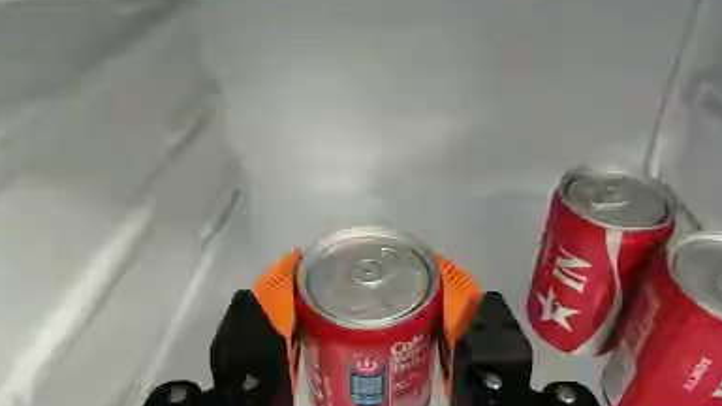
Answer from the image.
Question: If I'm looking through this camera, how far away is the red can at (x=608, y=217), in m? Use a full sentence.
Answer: The red can at (x=608, y=217) appears at a camera distance of 0.213 m.

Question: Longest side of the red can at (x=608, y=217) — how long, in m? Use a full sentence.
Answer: The estimate for the length of the red can at (x=608, y=217) is 0.105 m.

